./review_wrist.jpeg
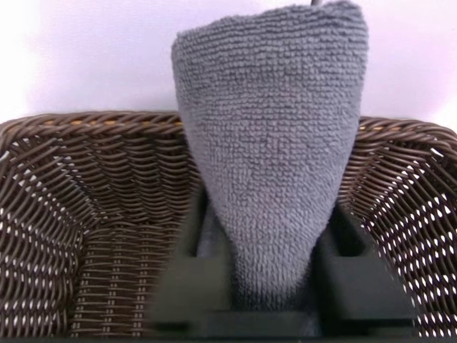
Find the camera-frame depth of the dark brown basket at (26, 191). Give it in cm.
18.9 cm
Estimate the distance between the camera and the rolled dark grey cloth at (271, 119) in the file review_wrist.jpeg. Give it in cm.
7.0 cm
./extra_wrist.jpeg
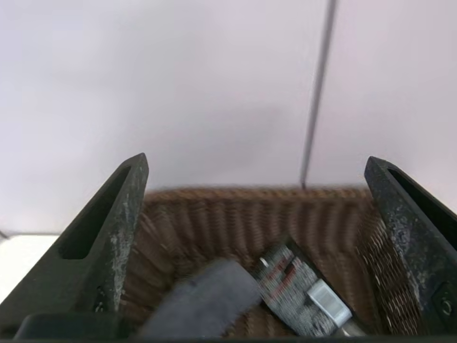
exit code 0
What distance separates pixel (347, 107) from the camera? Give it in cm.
23.9 cm
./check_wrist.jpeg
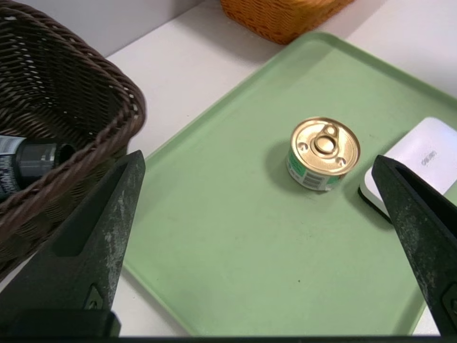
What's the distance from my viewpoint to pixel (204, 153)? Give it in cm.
32.1 cm
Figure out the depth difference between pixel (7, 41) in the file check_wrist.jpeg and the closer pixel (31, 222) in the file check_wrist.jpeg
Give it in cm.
6.8 cm
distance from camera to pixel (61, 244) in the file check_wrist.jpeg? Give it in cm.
7.8 cm
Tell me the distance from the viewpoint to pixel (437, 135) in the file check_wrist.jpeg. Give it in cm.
30.2 cm
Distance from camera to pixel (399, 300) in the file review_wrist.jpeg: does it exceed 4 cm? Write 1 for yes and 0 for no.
1
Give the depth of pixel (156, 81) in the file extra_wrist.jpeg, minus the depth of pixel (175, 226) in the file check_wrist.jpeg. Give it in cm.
-4.5 cm
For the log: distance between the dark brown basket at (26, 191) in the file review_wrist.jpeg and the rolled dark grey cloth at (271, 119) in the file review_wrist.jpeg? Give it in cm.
18.1 cm
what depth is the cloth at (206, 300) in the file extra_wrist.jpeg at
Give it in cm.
29.5 cm
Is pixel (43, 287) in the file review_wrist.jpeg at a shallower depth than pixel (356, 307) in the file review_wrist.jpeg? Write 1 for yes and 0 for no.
0
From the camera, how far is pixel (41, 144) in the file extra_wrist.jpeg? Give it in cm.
29.1 cm
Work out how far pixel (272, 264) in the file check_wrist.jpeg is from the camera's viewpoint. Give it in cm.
26.1 cm
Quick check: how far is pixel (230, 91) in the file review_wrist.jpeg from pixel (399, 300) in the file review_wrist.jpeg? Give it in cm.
6.0 cm
